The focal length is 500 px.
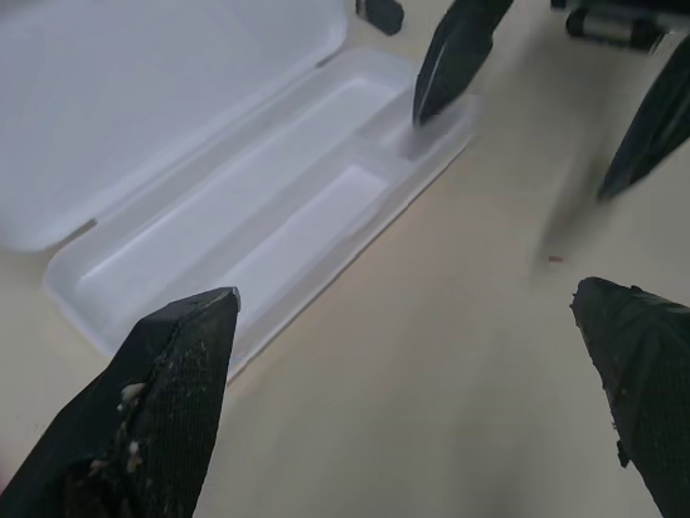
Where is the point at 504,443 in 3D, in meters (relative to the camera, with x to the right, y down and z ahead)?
(0.049, 0.057, 0.150)

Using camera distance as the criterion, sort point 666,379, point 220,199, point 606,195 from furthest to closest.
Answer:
1. point 220,199
2. point 606,195
3. point 666,379

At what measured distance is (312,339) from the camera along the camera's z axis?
0.614 feet

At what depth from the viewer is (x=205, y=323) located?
0.09 m

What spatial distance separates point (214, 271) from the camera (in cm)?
21.1

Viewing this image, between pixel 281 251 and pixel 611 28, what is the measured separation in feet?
0.50

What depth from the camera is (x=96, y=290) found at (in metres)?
0.21

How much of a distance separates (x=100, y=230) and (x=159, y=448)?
0.19 meters

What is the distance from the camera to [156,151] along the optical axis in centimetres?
25.9

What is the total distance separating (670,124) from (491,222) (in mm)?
81

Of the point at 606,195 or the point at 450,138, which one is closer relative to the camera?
the point at 606,195

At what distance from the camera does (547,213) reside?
0.21 metres

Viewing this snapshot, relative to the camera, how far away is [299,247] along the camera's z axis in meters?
0.21

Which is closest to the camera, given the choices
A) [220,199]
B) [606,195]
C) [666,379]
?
[666,379]

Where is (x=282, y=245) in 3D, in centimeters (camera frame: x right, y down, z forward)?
(-2.6, -0.6, 21.6)

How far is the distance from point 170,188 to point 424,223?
124mm

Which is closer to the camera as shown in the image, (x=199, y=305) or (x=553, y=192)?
(x=199, y=305)

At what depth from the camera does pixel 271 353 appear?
0.609 feet

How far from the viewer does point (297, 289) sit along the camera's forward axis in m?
0.20

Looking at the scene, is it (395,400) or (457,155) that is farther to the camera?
(457,155)

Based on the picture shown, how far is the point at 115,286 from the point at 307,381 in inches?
3.79

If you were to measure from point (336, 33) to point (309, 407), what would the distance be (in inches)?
9.33

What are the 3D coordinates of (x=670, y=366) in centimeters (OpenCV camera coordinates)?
(4.8, 1.6, 7.0)
